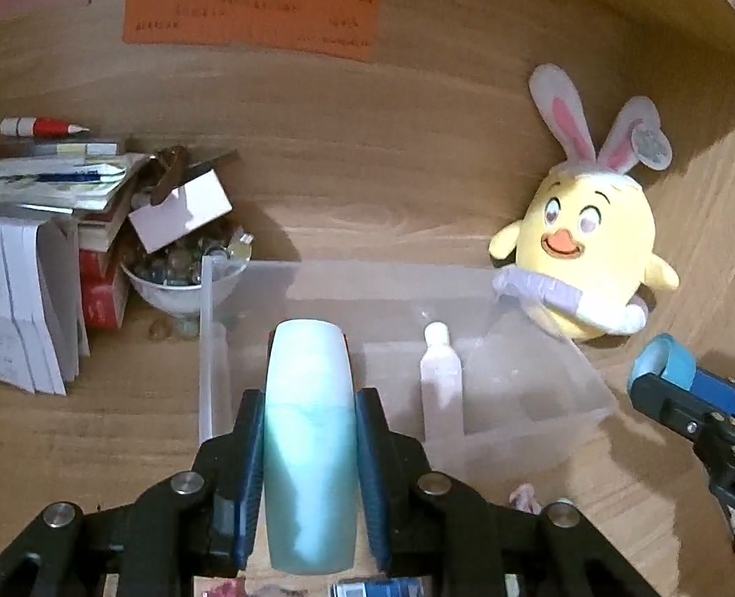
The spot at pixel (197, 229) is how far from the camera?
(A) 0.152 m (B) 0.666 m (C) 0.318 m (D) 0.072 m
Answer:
C
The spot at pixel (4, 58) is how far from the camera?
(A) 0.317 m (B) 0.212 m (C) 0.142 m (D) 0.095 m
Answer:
B
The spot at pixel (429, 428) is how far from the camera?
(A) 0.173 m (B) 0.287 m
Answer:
B
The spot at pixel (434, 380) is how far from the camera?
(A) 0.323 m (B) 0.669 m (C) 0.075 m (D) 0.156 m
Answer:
A
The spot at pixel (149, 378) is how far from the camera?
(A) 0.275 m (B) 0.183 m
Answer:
A
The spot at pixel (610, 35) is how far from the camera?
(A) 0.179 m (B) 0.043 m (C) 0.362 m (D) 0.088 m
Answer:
C
